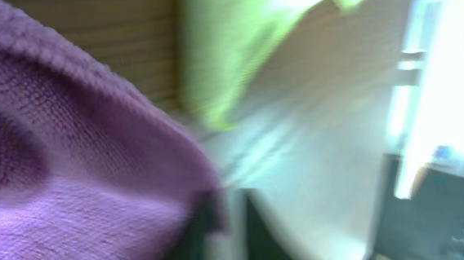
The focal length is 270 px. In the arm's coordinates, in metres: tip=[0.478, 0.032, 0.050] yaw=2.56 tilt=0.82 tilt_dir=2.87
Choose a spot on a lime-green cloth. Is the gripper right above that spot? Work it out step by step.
Lime-green cloth: pixel (245, 2)
Spot straight below the gripper: (155, 171)
Offset right in the picture ~ 0.058 m
Offset up in the picture ~ 0.083 m
Picture right, in the arm's axes = (cos(yaw), sin(yaw)) = (cos(2.56), sin(2.56)) = (-0.836, 0.549)
Picture up, in the arm's axes = (-sin(yaw), cos(yaw)) = (-0.549, -0.836)
Move = offset right * picture right + offset up * picture up = 0.058 * (-0.836, 0.549) + 0.083 * (-0.549, -0.836) = (-0.094, -0.038) m
Target = tip + move = (0.478, 0.032) + (-0.094, -0.038) = (0.384, -0.006) m
Distance to move = sqrt((-0.094)**2 + (-0.038)**2) = 0.101 m
Lined up (within 0.02 m)? 0.101 >= 0.02, so no
